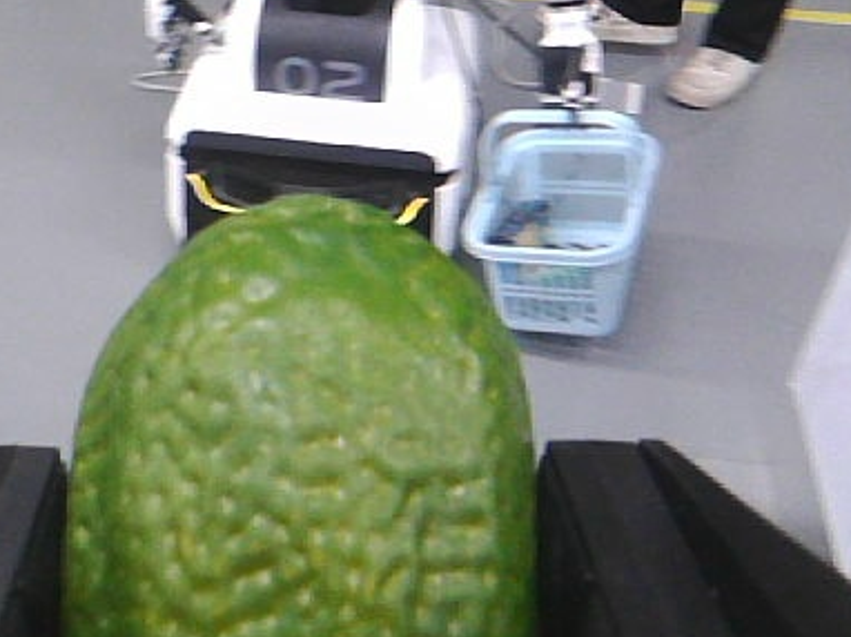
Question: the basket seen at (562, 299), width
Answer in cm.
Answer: 26

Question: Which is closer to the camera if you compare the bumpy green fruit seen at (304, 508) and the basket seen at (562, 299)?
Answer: bumpy green fruit

